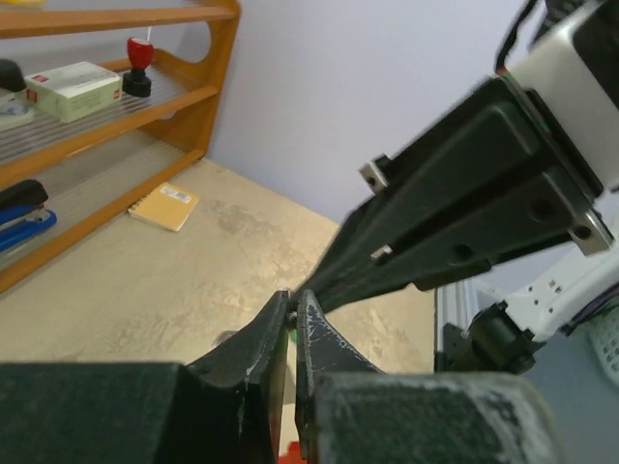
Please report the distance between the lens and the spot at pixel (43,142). 408 millimeters
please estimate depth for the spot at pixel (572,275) 453 millimeters
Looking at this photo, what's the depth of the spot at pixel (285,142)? 782 millimeters
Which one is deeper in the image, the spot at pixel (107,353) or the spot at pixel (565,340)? the spot at pixel (565,340)
